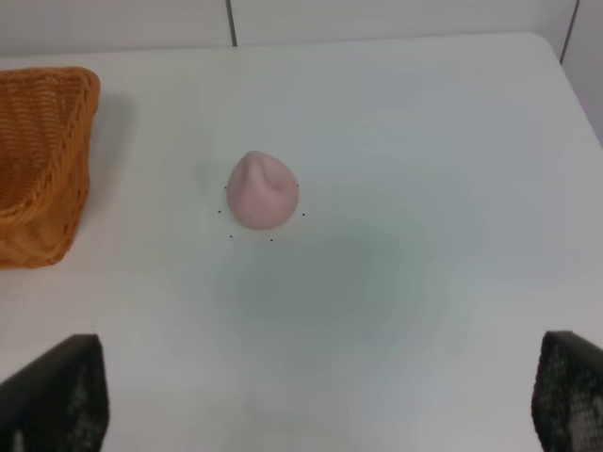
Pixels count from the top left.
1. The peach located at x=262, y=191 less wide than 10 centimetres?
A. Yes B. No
A.
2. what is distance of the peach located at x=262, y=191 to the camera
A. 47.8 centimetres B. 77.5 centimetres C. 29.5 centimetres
A.
